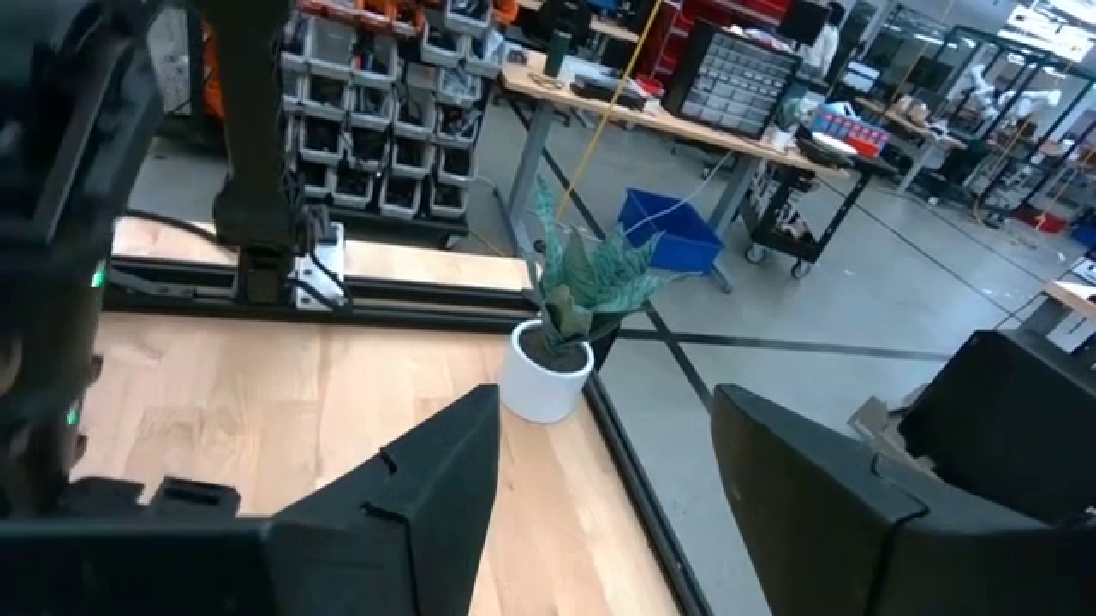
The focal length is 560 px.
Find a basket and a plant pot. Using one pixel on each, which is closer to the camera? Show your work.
Basket: pixel (690, 247), depth: about 287.5 cm
Plant pot: pixel (542, 392), depth: about 58.9 cm
Depths: 58.9 < 287.5
Closer: plant pot
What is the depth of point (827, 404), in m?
2.389
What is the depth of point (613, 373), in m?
2.120
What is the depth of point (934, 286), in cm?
408.5
